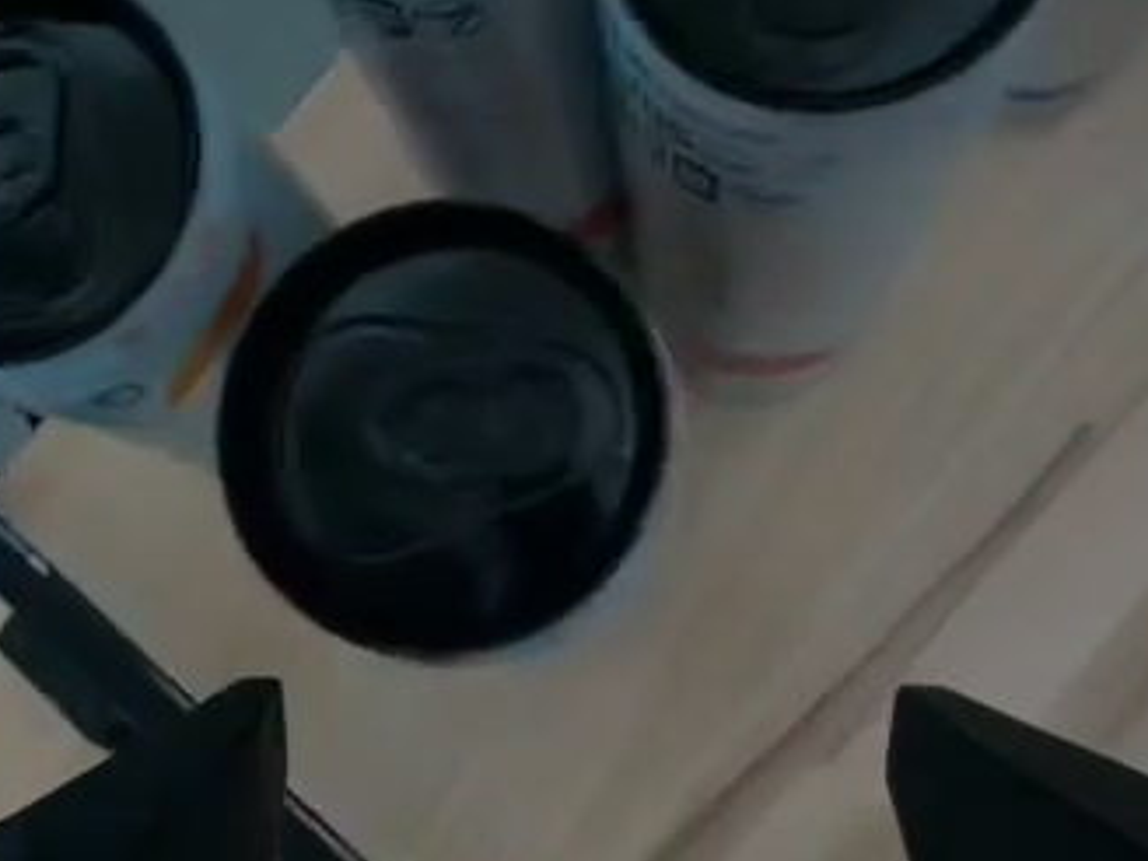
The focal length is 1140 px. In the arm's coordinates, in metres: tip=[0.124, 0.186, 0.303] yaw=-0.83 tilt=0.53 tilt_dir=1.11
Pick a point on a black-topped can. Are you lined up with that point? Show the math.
Black-topped can: at (449, 376)
Spot straight below the gripper: (707, 725)
Error right in the image ≈ -0.022 m
Error up in the image ≈ 0.043 m
Image right, in the arm's axes = (cos(yaw), sin(yaw)) = (cos(-0.83), sin(-0.83)) = (0.675, -0.738)
Image up, in the arm's axes = (-sin(yaw), cos(yaw)) = (0.738, 0.675)
Move = error right × image right + error up × image up = -0.022 × (0.675, -0.738) + 0.043 × (0.738, 0.675) = (0.017, 0.045) m
Target = tip + move = (0.124, 0.186) + (0.017, 0.045) = (0.141, 0.231) m
Length of the move = √(0.017² + 0.045²) = 0.048 m
Lined up (within 0.02 m)? 0.048 ≥ 0.02, so no
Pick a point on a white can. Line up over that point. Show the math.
White can: at (782, 176)
Spot straight below the gripper: (707, 725)
Error right in the image ≈ 0.019 m
Error up in the image ≈ 0.071 m
Image right, in the arm's axes = (cos(yaw), sin(yaw)) = (cos(-0.83), sin(-0.83)) = (0.675, -0.738)
Image up, in the arm's axes = (-sin(yaw), cos(yaw)) = (0.738, 0.675)
Move = error right × image right + error up × image up = 0.019 × (0.675, -0.738) + 0.071 × (0.738, 0.675) = (0.065, 0.034) m
Target = tip + move = (0.124, 0.186) + (0.065, 0.034) = (0.189, 0.220) m
Length of the move = √(0.065² + 0.034²) = 0.073 m
Lined up before the move (within 0.02 m)? 0.073 ≥ 0.02, so no
